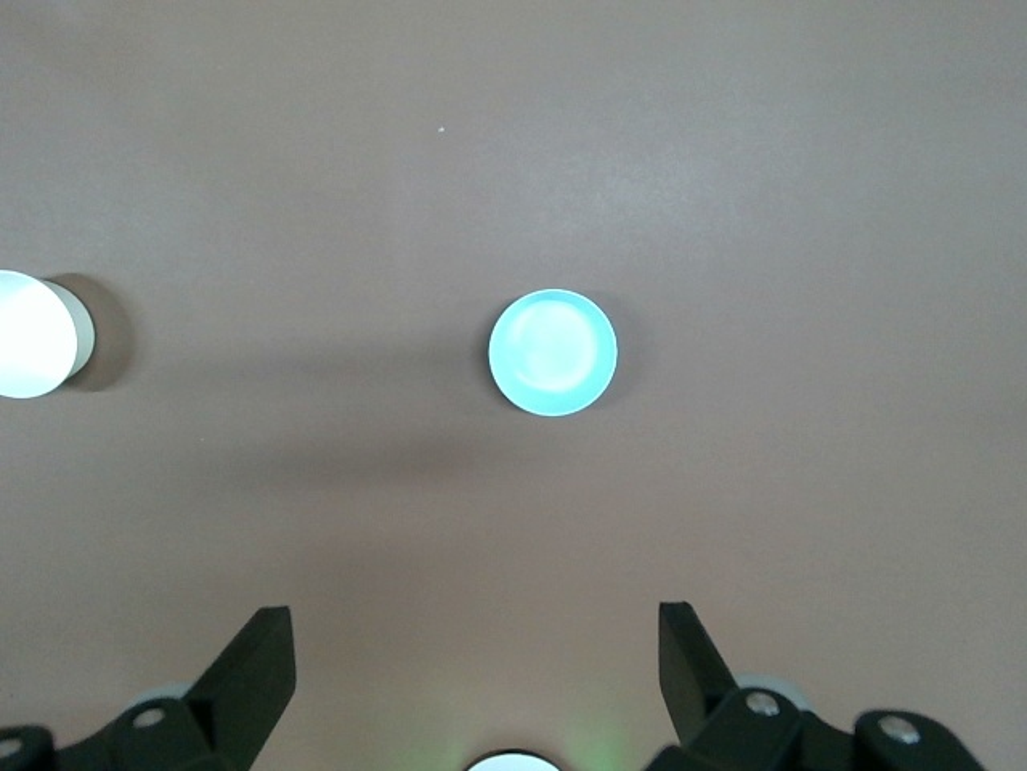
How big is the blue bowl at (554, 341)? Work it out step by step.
Physical size ≈ 12.1 cm
Edge pixels: (490, 352), (617, 352)
Size in pixels = 617 - 490 = 127 px
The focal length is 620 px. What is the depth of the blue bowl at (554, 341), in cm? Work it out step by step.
Depth = focal length · physical size / size in pixels = 620 · 12.1 / 127 = 59.1 cm
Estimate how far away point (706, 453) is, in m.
0.65
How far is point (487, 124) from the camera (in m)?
0.58
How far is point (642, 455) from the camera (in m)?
0.65
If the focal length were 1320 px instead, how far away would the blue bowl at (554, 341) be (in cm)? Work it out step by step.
Depth = focal length · physical size / size in pixels = 1320 · 12.1 / 127 = 125.8 cm
